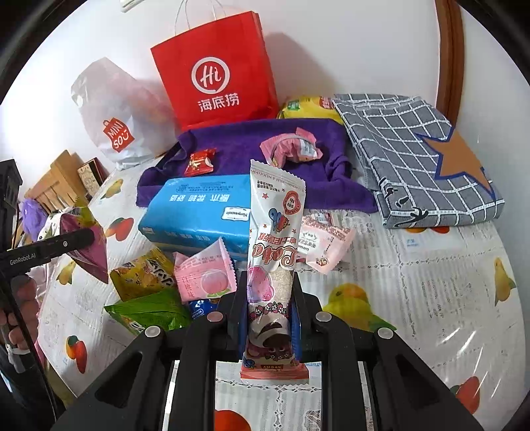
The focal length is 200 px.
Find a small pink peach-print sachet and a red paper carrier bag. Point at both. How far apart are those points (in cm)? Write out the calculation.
Small pink peach-print sachet: pixel (205, 275), depth ≈ 17.2 cm
Red paper carrier bag: pixel (215, 73), depth ≈ 31.0 cm
Offset across the image ≈ 34.8 cm
Depth offset = 31.0 − 17.2 = 13.8 cm
Total distance = √(offset across the image² + depth offset²) = √(34.8² + 13.8²) = 37.4 cm
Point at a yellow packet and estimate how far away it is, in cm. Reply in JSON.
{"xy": [142, 272], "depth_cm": 18.5}
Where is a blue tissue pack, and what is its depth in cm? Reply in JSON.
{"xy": [199, 212], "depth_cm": 19.9}
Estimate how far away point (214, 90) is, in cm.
34.2
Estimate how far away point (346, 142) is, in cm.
30.7
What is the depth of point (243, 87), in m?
0.331
